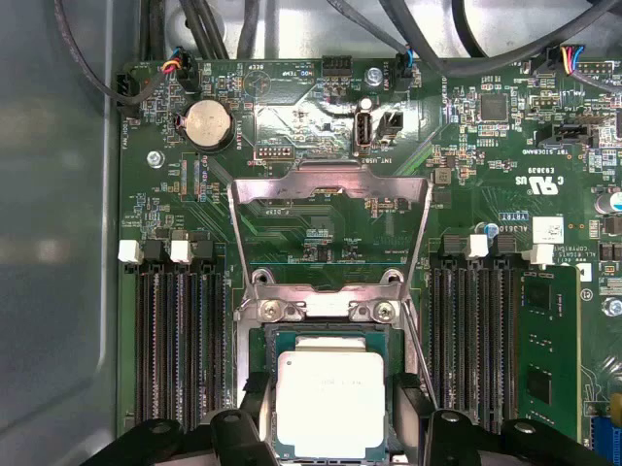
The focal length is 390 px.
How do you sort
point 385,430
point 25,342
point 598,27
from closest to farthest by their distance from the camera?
1. point 25,342
2. point 385,430
3. point 598,27

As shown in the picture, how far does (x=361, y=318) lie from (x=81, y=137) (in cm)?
13.0

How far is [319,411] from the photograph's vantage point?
0.510ft

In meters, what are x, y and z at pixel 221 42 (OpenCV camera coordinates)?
(-0.041, -0.092, 0.180)

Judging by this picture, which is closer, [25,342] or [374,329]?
[25,342]

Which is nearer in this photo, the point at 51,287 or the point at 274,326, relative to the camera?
the point at 51,287

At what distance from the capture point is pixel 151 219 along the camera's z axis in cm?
16.6

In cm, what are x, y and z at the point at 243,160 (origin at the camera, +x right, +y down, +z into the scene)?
(-2.8, -3.3, 16.6)

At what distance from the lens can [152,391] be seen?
0.531 feet

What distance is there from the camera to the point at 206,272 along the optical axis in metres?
0.160

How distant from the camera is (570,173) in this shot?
163 millimetres

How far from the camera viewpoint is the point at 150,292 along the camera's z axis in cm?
16.2

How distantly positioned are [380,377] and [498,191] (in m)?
0.092

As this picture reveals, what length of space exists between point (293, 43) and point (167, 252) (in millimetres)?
113

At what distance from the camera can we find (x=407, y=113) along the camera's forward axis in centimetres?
16.6

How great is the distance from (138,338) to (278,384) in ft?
0.205

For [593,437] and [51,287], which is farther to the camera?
[593,437]

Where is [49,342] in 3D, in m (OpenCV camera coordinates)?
(-0.086, 0.035, 0.127)

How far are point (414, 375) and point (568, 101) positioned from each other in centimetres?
13.3

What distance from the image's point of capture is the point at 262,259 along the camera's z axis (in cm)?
16.5

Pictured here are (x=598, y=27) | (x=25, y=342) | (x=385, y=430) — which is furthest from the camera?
(x=598, y=27)

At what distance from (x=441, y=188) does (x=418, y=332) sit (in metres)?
0.062

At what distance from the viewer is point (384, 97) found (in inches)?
6.54
